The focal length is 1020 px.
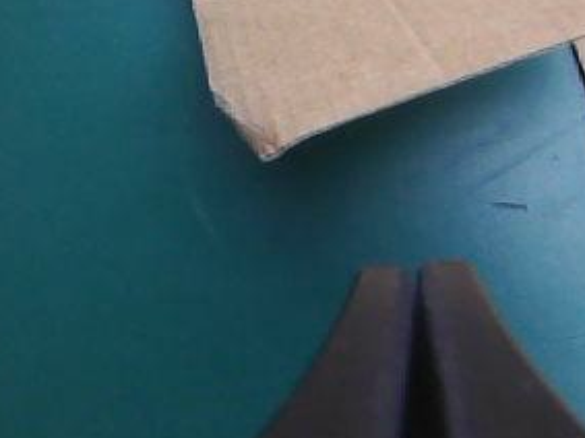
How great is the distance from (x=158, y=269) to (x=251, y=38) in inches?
2.82

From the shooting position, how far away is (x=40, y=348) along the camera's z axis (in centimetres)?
28.5

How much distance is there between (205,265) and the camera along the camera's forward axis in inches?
10.94

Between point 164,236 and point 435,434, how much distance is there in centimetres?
19.3

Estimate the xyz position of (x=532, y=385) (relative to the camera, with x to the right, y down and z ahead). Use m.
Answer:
(0.021, 0.014, 0.090)

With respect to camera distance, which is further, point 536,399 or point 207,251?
point 207,251

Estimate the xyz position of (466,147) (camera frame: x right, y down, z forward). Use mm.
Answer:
(46, -19, 268)

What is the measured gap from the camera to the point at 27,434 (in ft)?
0.939

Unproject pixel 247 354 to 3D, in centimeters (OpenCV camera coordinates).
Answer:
(-1.1, 3.5, 27.8)

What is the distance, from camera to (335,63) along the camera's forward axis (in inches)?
8.59

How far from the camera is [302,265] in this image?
0.903 feet

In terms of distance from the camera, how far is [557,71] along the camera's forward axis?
0.264 metres

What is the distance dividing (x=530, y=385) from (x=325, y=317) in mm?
187

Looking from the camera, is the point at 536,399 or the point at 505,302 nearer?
the point at 536,399

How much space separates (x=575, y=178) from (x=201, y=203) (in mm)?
99

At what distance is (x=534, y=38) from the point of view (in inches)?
8.05

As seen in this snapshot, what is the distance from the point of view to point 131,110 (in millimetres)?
277

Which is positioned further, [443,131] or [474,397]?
[443,131]

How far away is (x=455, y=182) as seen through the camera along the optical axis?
269 millimetres

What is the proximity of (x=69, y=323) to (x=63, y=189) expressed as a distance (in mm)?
35

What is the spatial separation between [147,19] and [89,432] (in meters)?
0.109
